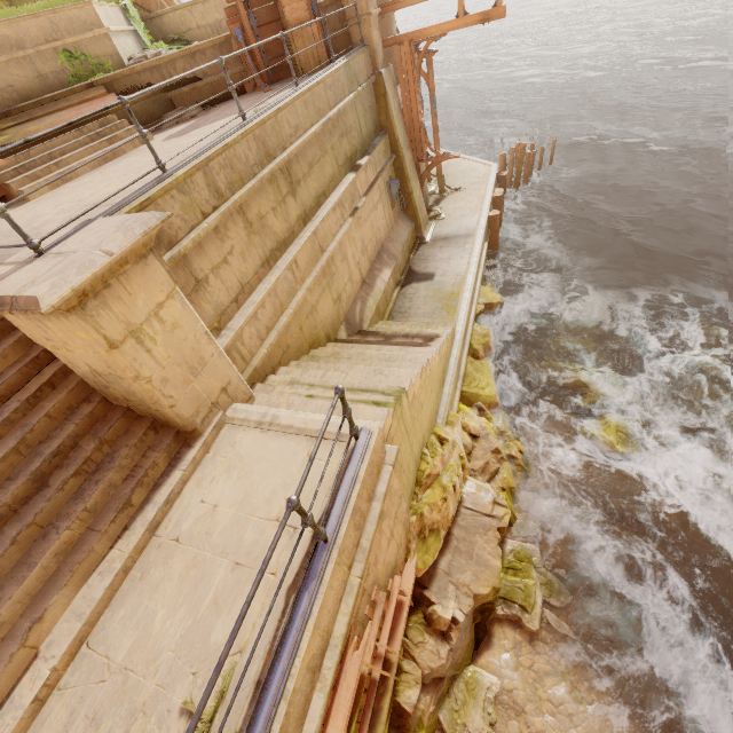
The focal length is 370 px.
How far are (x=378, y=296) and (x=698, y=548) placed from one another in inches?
357

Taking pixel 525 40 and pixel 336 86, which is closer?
pixel 336 86

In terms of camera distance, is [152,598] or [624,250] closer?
[152,598]

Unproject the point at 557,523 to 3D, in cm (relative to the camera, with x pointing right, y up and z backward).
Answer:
(405, -335, -779)

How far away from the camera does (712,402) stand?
8.89 meters

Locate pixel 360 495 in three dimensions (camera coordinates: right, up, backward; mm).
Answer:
(-71, -1456, -4141)

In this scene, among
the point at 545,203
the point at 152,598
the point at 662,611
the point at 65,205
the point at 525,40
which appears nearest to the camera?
the point at 152,598

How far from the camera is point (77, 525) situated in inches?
155

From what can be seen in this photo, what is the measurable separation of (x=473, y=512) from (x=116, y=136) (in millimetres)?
11027

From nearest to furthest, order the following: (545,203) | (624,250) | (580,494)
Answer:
(580,494), (624,250), (545,203)

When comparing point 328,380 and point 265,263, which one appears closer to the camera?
point 328,380

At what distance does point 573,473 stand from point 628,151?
67.9ft

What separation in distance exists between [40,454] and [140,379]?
1.52m

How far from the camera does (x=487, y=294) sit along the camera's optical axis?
42.8ft

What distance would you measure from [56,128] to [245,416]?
3.70 m

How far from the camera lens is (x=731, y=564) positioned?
694 centimetres

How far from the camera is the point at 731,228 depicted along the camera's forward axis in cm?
1395

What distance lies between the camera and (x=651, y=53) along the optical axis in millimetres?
31016

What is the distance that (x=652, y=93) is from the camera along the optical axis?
24938mm

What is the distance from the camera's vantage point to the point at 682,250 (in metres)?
13.8

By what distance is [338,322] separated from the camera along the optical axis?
9.31 m

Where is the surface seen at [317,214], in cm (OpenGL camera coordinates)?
(-109, 341, -824)

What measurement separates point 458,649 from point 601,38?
55.7 meters
